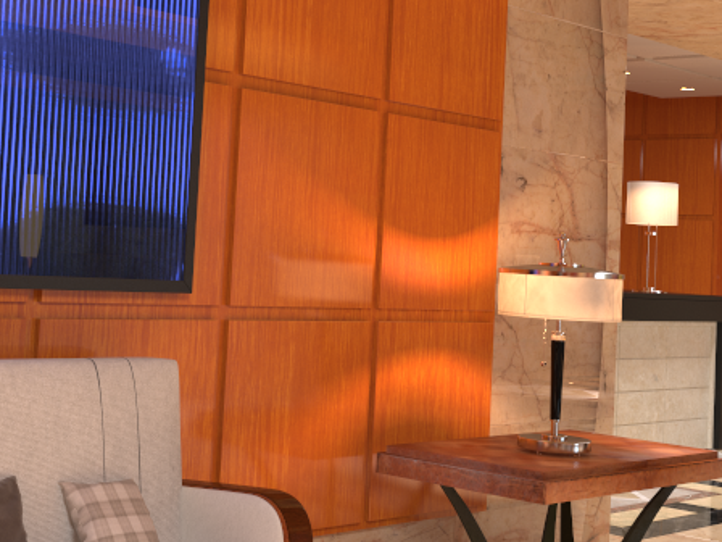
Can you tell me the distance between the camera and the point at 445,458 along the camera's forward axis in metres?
5.13

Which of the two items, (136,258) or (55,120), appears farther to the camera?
(136,258)

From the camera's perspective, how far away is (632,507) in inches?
320

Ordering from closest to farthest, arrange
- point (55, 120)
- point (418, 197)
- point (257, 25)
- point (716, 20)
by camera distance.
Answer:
point (55, 120), point (257, 25), point (418, 197), point (716, 20)

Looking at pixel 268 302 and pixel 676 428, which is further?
pixel 676 428

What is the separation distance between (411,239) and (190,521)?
1.73 m

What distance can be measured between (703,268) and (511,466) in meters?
9.76

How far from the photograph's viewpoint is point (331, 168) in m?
5.27

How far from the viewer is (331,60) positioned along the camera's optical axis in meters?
5.24

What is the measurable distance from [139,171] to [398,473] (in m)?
1.52

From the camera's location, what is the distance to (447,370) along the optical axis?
5.85 m

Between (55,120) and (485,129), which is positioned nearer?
(55,120)

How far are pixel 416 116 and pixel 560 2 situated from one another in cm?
121

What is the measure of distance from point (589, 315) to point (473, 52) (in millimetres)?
1323

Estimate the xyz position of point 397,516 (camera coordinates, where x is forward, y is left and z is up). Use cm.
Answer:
(565, -13, -94)

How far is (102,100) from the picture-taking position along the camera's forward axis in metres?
4.36

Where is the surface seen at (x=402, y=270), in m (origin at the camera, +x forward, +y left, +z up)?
(5.61, -0.16, 0.01)

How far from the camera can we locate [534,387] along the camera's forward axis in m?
6.42

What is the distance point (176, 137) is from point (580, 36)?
265 cm

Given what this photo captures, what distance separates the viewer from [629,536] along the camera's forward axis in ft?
18.6

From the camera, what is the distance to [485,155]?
600cm

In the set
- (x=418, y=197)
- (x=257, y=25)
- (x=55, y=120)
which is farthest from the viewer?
(x=418, y=197)

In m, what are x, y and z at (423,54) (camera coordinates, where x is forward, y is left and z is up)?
(5.65, -0.25, 0.86)
